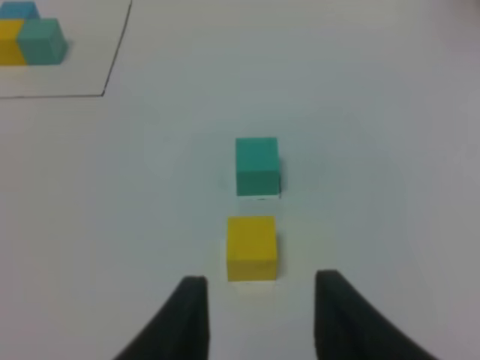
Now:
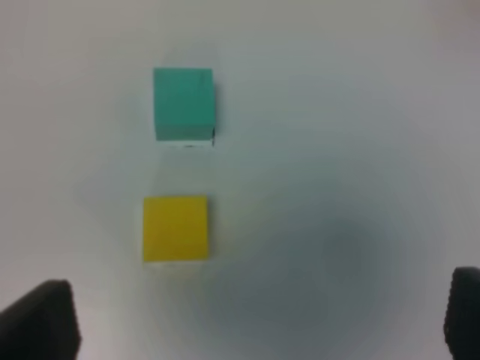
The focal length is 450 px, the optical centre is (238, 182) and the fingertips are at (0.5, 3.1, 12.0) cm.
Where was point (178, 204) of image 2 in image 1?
[253, 220]
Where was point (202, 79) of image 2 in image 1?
[269, 144]
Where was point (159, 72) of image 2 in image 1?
[239, 141]
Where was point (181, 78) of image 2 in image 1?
[255, 144]
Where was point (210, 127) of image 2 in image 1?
[276, 176]
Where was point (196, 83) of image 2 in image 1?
[265, 147]
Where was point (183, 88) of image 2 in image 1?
[256, 150]
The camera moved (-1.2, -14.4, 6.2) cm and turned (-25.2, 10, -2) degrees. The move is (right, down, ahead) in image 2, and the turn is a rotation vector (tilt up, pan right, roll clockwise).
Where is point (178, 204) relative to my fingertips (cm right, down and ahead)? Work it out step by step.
Match in image 1: (253, 220)
Lens distortion: small
With the camera's turn undone = (253, 220) rotated by (25.2, -10, 2) degrees = (173, 13)
Disparity in y = 13 − 204 = -191 px
Pixels from centre = 13 − 182 = -169 px
Depth = (focal length × move down − pixels from centre × move ahead) ÷ disparity = (450 × (-14.4) − (-169) × 6.2) ÷ (-191) = (-6480 − (-1047.8)) ÷ (-191) = -5432.2 ÷ (-191) = 28.4 cm
Right of the camera = (x − centre x) × depth ÷ focal length = (178 − 238) × 28.4 ÷ 450 = -3.8 cm
Down from the camera = (y − centre y) × depth ÷ focal length = (204 − 182) × 28.4 ÷ 450 = 1.4 cm
From the fingertips = (right, down, depth) − fingertips = (-3.8, 1.4, 28.4) − (0.5, 3.1, 12.0) = (-4.3, -1.7, 16.4) cm
Is that point where the fingertips would close? no
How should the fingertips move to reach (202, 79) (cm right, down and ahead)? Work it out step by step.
Match in image 1: (269, 144)
Lens distortion: small
With the camera's turn undone = (269, 144) rotated by (25.2, -10, 2) degrees = (193, -79)
Disparity in y = -79 − 79 = -158 px
Pixels from centre = -79 − 182 = -261 px
Depth = (focal length × move down − pixels from centre × move ahead) ÷ disparity = (450 × (-14.4) − (-261) × 6.2) ÷ (-158) = (-6480 − (-1618.2)) ÷ (-158) = -4861.8 ÷ (-158) = 30.8 cm
Right of the camera = (x − centre x) × depth ÷ focal length = (202 − 238) × 30.8 ÷ 450 = -2.5 cm
Down from the camera = (y − centre y) × depth ÷ focal length = (79 − 182) × 30.8 ÷ 450 = -7.0 cm
From the fingertips = (right, down, depth) − fingertips = (-2.5, -7.0, 30.8) − (0.5, 3.1, 12.0) = (-3.0, -10.1, 18.8) cm
Is that point where the fingertips would close? no
